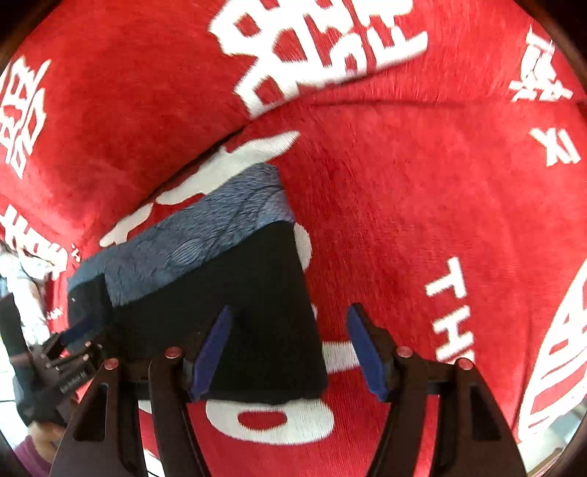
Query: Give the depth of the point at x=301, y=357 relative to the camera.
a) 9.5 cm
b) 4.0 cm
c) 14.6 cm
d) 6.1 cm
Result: c) 14.6 cm
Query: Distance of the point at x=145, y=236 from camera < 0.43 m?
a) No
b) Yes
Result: b) Yes
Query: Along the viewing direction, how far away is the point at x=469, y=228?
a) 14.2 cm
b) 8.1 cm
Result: a) 14.2 cm
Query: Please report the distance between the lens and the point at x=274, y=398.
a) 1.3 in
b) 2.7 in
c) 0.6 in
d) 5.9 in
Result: d) 5.9 in
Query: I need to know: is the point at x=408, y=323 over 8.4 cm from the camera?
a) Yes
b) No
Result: a) Yes
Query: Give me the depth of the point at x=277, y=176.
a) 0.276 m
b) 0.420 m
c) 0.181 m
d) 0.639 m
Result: c) 0.181 m
